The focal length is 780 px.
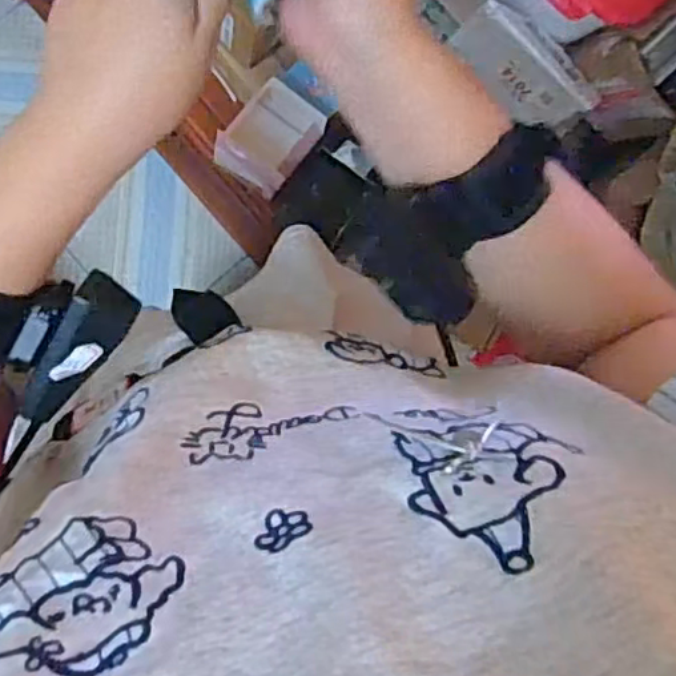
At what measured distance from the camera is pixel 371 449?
10.95 inches

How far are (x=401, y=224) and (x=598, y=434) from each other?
0.126 metres

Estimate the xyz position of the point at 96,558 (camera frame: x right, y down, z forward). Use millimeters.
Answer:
(-72, 62, 235)

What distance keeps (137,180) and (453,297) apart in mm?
1106

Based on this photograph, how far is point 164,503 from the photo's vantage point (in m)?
0.264

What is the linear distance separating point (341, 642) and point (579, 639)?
2.16 inches

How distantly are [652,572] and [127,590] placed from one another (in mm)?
138

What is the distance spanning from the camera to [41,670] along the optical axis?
0.205 meters

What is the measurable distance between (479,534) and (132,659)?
97 mm

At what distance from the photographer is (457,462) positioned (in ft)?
0.836

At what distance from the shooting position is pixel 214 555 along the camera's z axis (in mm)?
240

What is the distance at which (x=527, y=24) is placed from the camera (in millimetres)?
664

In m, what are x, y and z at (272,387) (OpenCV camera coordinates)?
(-0.029, 0.019, 0.336)

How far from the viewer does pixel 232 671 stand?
20.5 centimetres

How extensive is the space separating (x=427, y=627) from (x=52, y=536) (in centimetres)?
11.5

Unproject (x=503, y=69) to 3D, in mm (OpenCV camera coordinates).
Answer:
(150, -250, 702)

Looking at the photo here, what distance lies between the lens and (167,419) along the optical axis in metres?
0.295

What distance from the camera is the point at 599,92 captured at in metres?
0.667
